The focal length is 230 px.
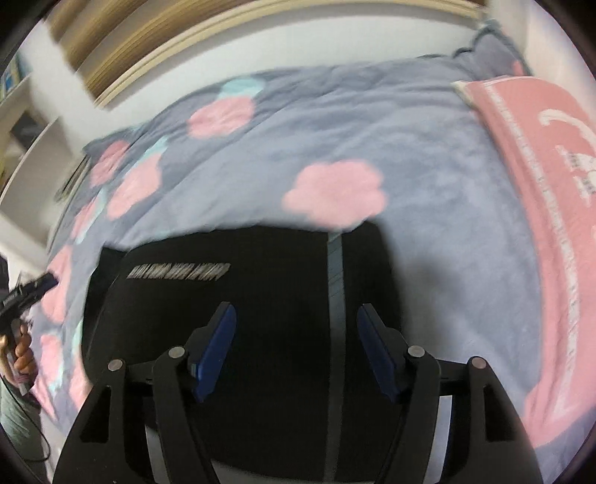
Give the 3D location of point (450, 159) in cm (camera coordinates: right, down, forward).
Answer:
(26.0, -14.7, 30.3)

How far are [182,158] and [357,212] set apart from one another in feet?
1.479

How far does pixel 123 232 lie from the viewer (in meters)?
0.443

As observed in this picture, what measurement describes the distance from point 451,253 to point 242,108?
0.578 m

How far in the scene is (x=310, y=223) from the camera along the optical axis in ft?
1.063

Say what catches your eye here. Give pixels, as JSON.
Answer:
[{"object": "black garment", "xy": [242, 298]}]

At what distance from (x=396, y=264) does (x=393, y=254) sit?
14 millimetres

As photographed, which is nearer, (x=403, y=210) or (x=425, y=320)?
(x=425, y=320)

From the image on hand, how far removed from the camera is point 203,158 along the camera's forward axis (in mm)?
476

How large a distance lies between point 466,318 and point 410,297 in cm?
8.3

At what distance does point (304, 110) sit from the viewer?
448 mm

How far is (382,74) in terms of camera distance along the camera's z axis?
1.364 ft

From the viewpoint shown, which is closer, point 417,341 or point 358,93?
point 417,341

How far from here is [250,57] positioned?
50.5cm

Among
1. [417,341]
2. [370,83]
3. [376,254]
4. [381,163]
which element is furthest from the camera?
[370,83]

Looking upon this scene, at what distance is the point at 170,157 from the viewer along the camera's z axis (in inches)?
20.22

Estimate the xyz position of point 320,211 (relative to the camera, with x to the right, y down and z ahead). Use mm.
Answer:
(34, -51, 330)

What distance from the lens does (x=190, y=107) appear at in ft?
1.923
